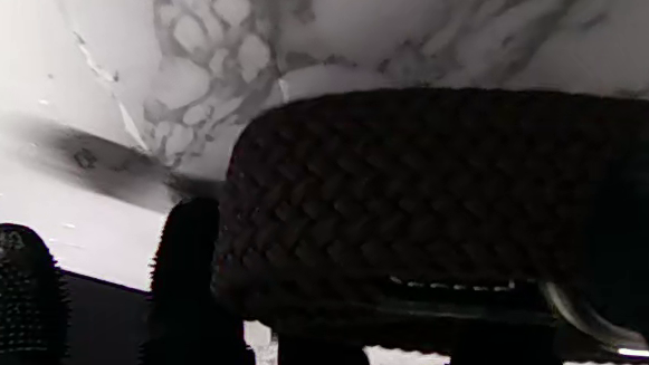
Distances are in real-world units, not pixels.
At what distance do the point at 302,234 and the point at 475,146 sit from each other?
29mm

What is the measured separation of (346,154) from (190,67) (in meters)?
0.03

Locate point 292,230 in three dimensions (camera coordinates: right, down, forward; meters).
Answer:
(-0.005, 0.008, 0.094)

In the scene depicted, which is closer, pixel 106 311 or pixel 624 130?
pixel 624 130

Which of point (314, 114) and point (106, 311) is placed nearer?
point (314, 114)

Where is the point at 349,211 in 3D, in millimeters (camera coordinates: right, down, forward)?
(4, 4, 92)

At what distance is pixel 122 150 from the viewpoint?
127 mm

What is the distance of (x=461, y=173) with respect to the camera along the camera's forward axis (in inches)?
3.53

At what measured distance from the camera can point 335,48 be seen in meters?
0.10

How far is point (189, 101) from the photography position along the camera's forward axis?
0.365 feet

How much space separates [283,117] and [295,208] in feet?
0.06

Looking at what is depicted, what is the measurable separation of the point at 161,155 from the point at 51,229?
55 mm

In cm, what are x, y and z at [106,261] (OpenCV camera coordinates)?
(-6.5, 2.4, 18.3)

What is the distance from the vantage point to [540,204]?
8.7 cm

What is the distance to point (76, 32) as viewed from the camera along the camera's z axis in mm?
97

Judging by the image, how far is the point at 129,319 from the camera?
195 mm

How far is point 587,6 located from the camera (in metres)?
0.09

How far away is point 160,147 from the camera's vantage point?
0.411 feet

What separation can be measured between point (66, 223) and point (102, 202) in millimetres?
19

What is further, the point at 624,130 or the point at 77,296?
the point at 77,296
